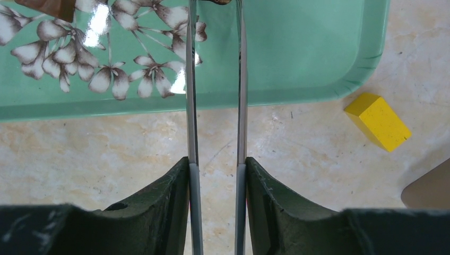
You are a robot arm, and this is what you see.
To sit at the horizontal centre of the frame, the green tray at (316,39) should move left.
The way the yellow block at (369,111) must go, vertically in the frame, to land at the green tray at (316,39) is up.
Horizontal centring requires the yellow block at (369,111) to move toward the left.
